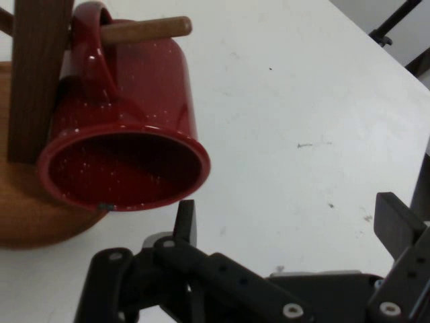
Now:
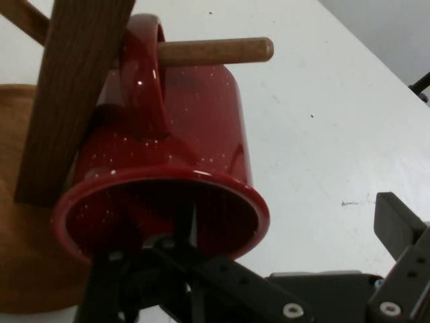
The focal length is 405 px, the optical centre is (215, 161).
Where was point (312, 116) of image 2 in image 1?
[270, 68]
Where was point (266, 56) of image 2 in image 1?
[186, 31]
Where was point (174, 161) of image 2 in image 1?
[126, 118]
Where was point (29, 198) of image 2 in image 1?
[19, 157]
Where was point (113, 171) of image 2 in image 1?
[76, 130]
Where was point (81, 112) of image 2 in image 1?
[48, 85]
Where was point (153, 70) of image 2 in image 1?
[98, 48]
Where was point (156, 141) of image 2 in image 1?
[109, 104]
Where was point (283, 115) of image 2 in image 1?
[243, 70]
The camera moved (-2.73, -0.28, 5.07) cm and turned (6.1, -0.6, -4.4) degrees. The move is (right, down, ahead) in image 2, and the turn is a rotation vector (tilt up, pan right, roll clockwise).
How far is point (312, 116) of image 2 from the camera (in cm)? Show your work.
Match in image 1: (270, 68)
Lens distortion: small
With the camera's turn undone = (270, 68) rotated by (-6.1, 0.6, 4.4) degrees = (279, 117)
Disparity in x = 279 - 312 = -33 px
Pixels from centre = 279 - 215 = 64 px
Depth = (focal length × move right - pixels from centre × move ahead) / disparity = (405 × (-2.73) - 64 × 5.07) / (-33) = (-1105.65 - 324.48) / (-33) = -1430.13 / (-33) = 43.3 cm
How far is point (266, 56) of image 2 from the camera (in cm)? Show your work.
Match in image 1: (186, 31)
Lens distortion: small
With the camera's turn undone = (186, 31) rotated by (-6.1, 0.6, 4.4) degrees = (199, 76)
Disparity in x = 199 - 266 = -67 px
Pixels from centre = 199 - 215 = -16 px
Depth = (focal length × move right - pixels from centre × move ahead) / disparity = (405 × (-2.73) - (-16) × 5.07) / (-67) = (-1105.65 - (-81.12)) / (-67) = -1024.53 / (-67) = 15.3 cm
